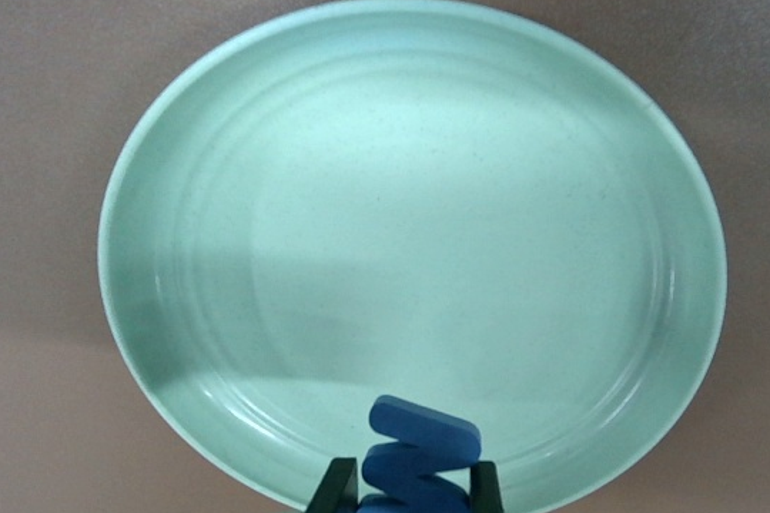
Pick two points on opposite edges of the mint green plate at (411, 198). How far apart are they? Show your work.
True size ≈ 18.8 cm
Edges: (100, 244), (724, 264)
Size in pixels = sqrt((724 - 100)^2 + (264 - 244)^2) = 624 px
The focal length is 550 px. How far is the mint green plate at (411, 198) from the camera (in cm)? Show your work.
Distance = focal length * true size / size in pixels = 550 * 18.8 / 624 = 16.6 cm
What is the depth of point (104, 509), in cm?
27.3
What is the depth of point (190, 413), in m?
0.206
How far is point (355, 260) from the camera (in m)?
0.194
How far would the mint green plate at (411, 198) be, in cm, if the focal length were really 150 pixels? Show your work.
Distance = focal length * true size / size in pixels = 150 * 18.8 / 624 = 4.5 cm
